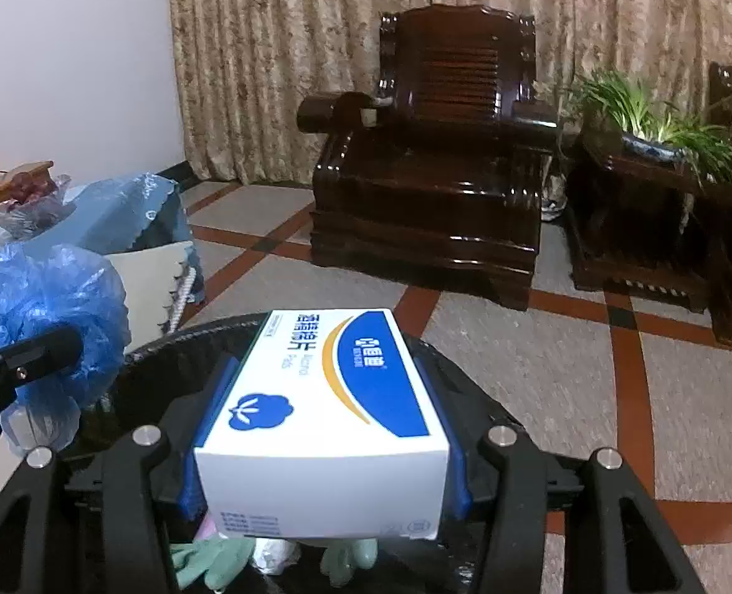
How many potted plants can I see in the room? There is one potted plant.
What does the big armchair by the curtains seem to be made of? It seems to be made of dark, polished wood.
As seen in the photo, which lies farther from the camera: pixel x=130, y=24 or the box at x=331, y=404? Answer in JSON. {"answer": "pixel x=130, y=24"}
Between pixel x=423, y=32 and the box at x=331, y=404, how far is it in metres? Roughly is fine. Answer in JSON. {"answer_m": 1.75}
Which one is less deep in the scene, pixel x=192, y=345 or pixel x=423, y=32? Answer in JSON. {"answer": "pixel x=192, y=345"}
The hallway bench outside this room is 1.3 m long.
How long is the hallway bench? The hallway bench is 1.3 m long.
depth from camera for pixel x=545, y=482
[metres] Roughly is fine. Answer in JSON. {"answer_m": 0.06}
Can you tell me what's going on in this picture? A gripper is holding a small white and blue box over a black-lined bin in a room with dark wooden furniture, patterned curtains and a leafy green plant.
